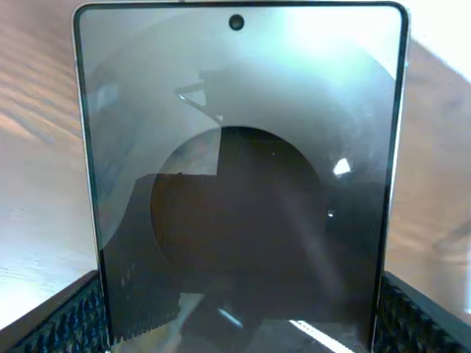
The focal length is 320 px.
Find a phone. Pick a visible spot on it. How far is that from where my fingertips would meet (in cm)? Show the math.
Where the fingertips would meet: at (242, 289), depth ≈ 9.5 cm
Phone: at (241, 92), depth ≈ 7.9 cm
Ahead = object depth - fingertip depth = 7.9 - 9.5 = -1.6 cm
Right of the fingertips ≈ 0.0 cm
Down from the fingertips ≈ -5.5 cm
Straight-line distance = √(ahead² + right² + down²) = √((-1.6)² + 0.0² + (-5.5)²) = 5.7 cm
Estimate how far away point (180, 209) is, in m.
0.088
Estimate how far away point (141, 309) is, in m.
0.092
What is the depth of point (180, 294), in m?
0.092
